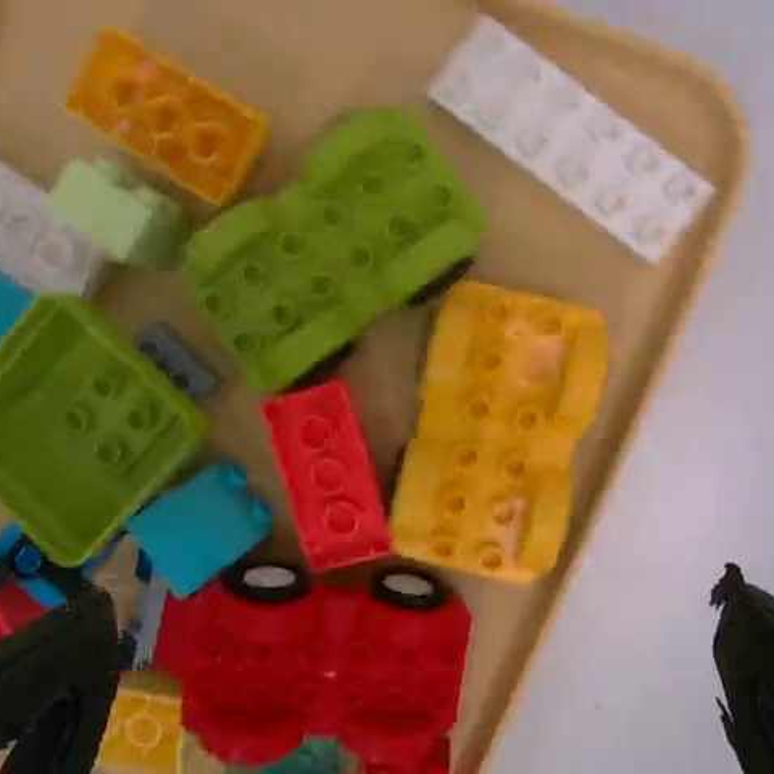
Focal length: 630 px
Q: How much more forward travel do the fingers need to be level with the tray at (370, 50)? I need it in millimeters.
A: 180 mm forward.
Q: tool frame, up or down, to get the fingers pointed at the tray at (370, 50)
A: Move the gripper up.
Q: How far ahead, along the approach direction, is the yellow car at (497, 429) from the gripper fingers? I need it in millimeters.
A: I'd say 111 mm.
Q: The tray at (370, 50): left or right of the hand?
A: The answer is left.
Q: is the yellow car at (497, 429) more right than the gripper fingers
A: yes
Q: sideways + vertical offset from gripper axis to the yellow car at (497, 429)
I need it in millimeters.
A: You'd move 26 mm right and 29 mm down.
